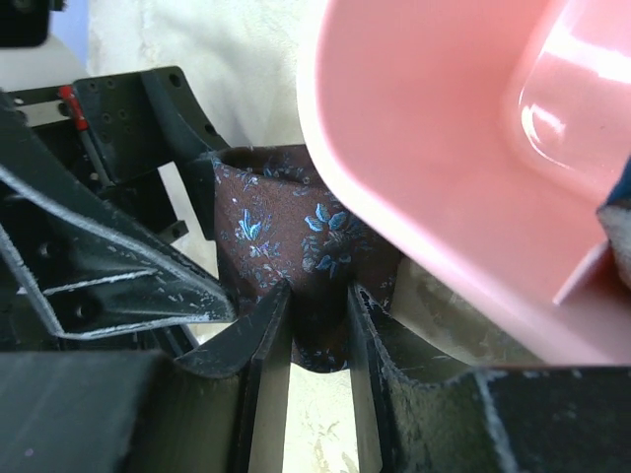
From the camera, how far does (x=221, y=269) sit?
15.7 centimetres

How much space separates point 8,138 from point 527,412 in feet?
0.569

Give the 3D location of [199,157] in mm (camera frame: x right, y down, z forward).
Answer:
(-66, -45, 205)

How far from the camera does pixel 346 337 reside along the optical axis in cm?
14.4

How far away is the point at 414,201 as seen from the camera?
0.231 feet

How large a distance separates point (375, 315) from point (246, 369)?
4.6 cm

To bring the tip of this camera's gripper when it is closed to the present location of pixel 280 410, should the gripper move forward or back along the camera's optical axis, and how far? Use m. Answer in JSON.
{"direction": "back", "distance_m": 0.044}

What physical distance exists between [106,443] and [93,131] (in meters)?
0.189

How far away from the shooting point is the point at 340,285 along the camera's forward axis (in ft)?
0.439

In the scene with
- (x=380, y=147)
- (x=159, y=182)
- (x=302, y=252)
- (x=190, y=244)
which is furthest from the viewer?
(x=190, y=244)

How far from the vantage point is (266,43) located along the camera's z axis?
21.5 cm

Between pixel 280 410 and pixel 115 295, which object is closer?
pixel 280 410

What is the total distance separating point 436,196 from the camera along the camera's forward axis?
7.5 centimetres

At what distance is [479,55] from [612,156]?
47mm

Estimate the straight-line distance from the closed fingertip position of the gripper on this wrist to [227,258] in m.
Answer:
0.038

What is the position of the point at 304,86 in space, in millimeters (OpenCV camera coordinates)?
(-4, -31, 77)

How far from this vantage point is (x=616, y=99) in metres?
0.105

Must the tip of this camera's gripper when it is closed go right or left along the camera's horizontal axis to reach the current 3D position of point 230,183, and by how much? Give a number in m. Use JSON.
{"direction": "left", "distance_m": 0.032}

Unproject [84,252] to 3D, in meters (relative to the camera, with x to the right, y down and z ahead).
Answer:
(-0.097, 0.004, 0.156)

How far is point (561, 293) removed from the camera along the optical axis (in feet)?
0.175

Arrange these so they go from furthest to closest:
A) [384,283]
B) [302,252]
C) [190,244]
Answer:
[190,244], [384,283], [302,252]

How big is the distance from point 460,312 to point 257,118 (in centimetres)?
15.8

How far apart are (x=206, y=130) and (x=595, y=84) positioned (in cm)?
17.4

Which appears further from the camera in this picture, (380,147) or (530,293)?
(380,147)

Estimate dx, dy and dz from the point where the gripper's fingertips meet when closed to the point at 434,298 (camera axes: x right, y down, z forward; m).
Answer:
(0.047, 0.005, 0.009)

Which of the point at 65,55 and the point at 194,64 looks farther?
the point at 194,64

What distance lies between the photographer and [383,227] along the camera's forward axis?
67mm
